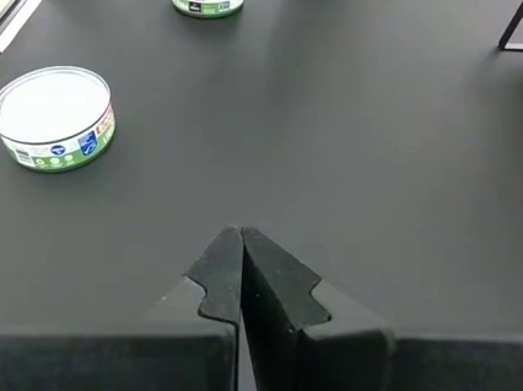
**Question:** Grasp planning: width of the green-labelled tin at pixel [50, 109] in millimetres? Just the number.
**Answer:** 77

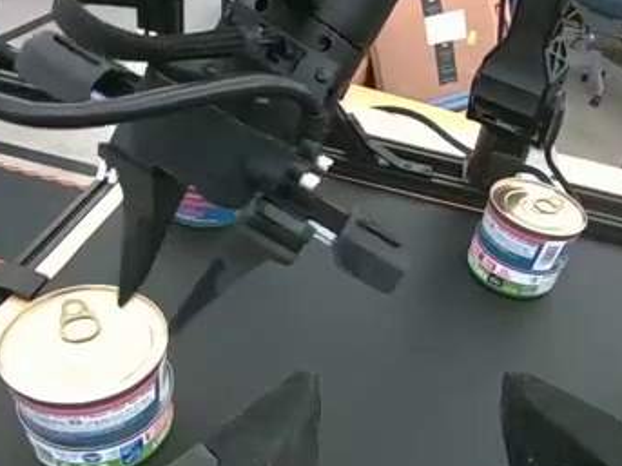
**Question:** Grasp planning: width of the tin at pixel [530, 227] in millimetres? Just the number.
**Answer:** 79

